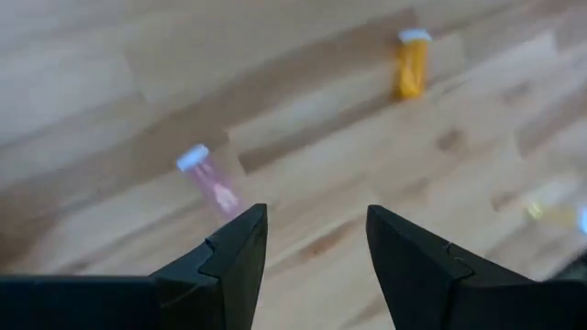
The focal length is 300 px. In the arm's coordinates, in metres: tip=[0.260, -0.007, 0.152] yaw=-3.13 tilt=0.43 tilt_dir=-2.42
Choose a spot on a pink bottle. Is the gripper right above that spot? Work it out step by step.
Pink bottle: pixel (209, 174)
Where the gripper would land: (246, 176)
Gap right in the image ≈ -0.033 m
Gap up in the image ≈ 0.003 m
Image right, in the arm's axes = (cos(yaw), sin(yaw)) = (cos(-3.13), sin(-3.13)) = (-1.000, -0.012)
Image up, in the arm's axes = (-sin(yaw), cos(yaw)) = (0.012, -1.000)
Move = gap right × image right + gap up × image up = -0.033 × (-1.000, -0.012) + 0.003 × (0.012, -1.000) = (0.033, -0.003) m
Goal = tip + move = (0.260, -0.007) + (0.033, -0.003) = (0.293, -0.010) m
Length of the move = √(0.033² + (-0.003)²) = 0.033 m
Lined up (within 0.02 m)? 0.033 ≥ 0.02, so no
